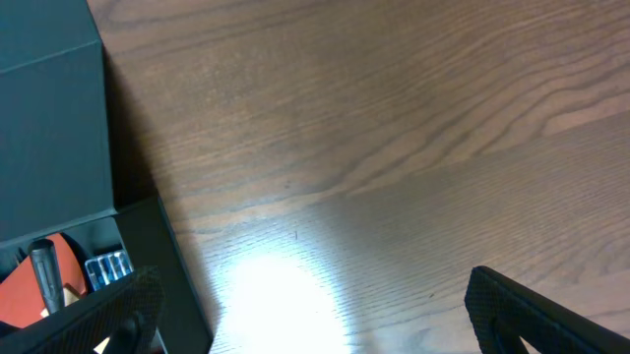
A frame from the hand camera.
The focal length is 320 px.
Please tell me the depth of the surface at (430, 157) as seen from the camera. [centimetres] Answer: It's roughly 34.6 cm from the lens.
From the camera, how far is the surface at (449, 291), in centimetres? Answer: 36.9 cm from the camera.
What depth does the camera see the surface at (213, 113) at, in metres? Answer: 0.333 m.
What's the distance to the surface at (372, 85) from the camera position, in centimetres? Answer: It's 33.3 cm away.
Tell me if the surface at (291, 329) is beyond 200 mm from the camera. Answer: yes
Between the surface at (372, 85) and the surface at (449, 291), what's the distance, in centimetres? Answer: That's roughly 25.1 cm.
